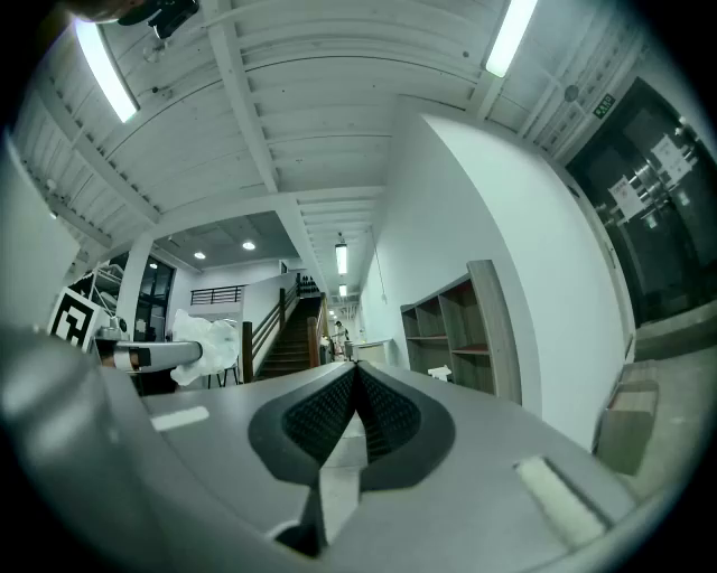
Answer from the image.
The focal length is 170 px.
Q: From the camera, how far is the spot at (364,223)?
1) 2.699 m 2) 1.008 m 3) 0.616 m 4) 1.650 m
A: 1) 2.699 m
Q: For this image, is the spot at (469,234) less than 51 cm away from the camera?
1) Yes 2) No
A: 2) No
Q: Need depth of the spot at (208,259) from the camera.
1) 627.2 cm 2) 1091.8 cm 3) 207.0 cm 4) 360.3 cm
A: 1) 627.2 cm
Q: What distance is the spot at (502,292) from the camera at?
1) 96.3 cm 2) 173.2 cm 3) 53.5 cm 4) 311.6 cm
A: 3) 53.5 cm
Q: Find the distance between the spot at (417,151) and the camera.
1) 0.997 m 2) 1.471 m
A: 1) 0.997 m
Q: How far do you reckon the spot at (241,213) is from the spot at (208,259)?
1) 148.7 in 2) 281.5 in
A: 2) 281.5 in
